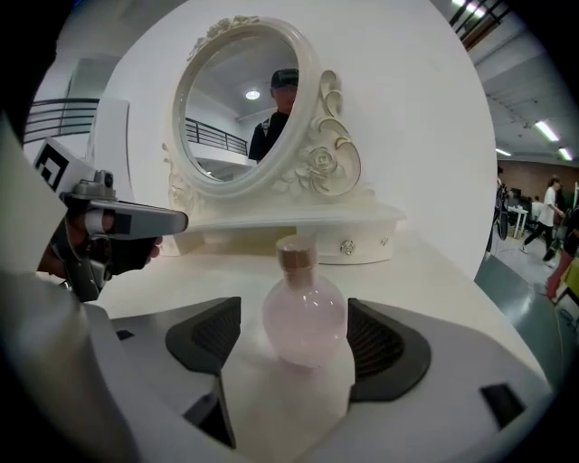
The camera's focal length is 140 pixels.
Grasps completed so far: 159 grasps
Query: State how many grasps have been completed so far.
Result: 159 grasps
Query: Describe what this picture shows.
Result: A gripper is positioned around a round pink bottle on a white vanity table with an ornate oval mirror, with people in the background.
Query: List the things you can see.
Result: Bottle, mirror, vanity table, drawers, gripper, railing, people, ceiling lights
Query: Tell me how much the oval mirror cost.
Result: Can't tell from the photo
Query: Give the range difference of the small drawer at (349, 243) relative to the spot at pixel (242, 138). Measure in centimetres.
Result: -433.9 cm.
